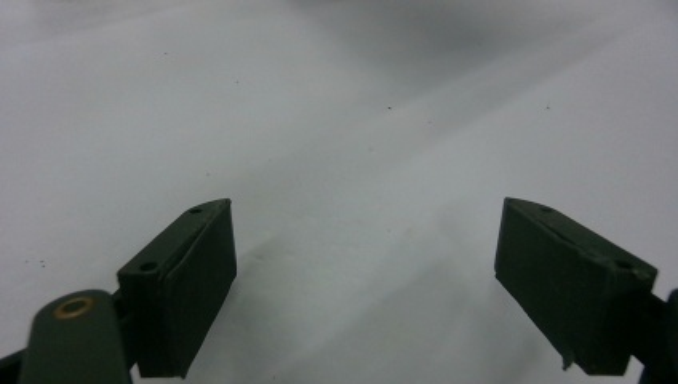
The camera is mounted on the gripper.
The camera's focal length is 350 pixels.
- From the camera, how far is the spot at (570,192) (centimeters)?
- 14.1 centimeters.
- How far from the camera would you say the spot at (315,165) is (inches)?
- 5.4 inches.
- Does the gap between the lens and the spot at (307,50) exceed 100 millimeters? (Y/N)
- Y.
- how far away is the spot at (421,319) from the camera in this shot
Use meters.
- 0.107 meters.
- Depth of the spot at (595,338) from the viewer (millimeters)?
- 65 millimeters.
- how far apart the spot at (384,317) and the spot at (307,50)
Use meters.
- 0.134 meters.
